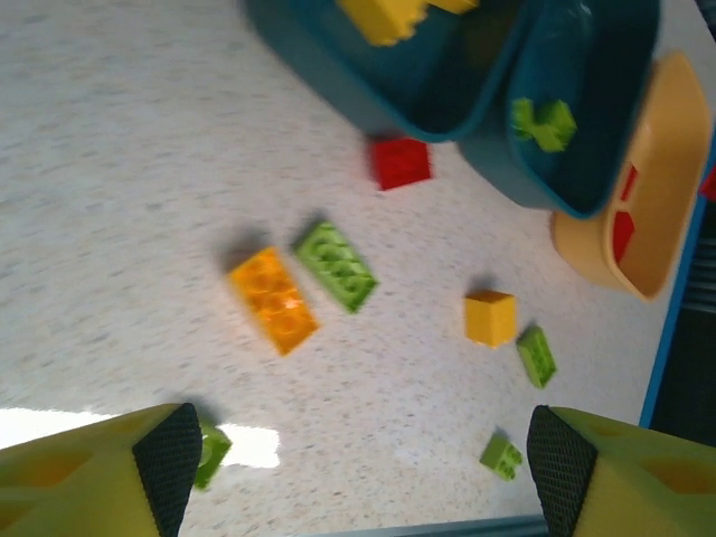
Input: Going from the bottom of the image toward the top, which do you get to later: the red square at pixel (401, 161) or the square green brick at pixel (327, 254)? Format: JSON
Output: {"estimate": "the red square"}
Input: If the image is read out row by row starting from the top, is the square green brick at pixel (327, 254) reached after the red square? Format: JSON
Output: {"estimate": "yes"}
